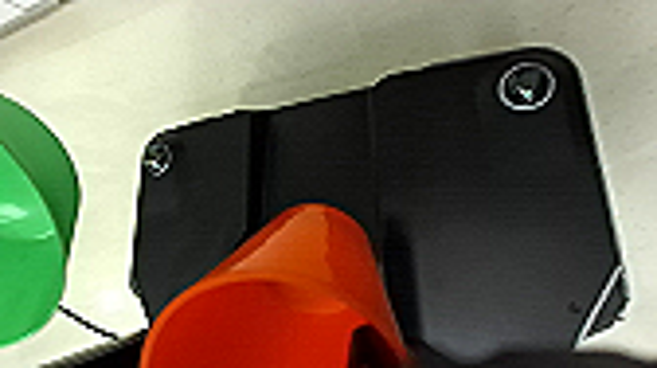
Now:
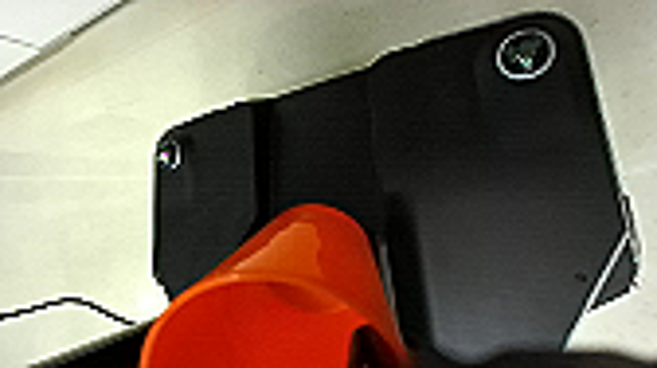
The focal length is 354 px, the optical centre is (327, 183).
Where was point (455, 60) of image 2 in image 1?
[458, 87]
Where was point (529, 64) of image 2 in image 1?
[530, 96]
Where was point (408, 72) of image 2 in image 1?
[411, 94]
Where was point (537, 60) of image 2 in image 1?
[537, 92]
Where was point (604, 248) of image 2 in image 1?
[596, 280]
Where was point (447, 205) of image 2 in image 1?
[444, 228]
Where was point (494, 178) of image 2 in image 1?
[492, 204]
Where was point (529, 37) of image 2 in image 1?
[530, 69]
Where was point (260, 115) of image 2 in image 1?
[256, 126]
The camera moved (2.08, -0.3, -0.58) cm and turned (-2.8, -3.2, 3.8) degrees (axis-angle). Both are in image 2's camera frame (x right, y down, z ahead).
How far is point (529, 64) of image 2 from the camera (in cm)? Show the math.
In image 1: (530, 96)
Lens distortion: small
Without the rotation = (530, 96) rotated by (2.8, 3.2, -3.8) degrees = (553, 59)
Parallax in x = 553 - 529 = 24 px
Pixels from centre = 553 - 327 = 226 px
Depth = (focal length * move right - pixels from centre * move ahead) / parallax = (354 * 2.08 - 226 * (-0.58)) / 24 = (736.32 - (-131.08)) / 24 = 867.4 / 24 = 36.1 cm
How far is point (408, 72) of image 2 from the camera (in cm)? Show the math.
In image 1: (411, 94)
Lens distortion: small
Without the rotation = (411, 94) rotated by (2.8, 3.2, -3.8) degrees = (427, 68)
Parallax in x = 427 - 408 = 19 px
Pixels from centre = 427 - 327 = 100 px
Depth = (focal length * move right - pixels from centre * move ahead) / parallax = (354 * 2.08 - 100 * (-0.58)) / 19 = (736.32 - (-58)) / 19 = 794.32 / 19 = 41.8 cm
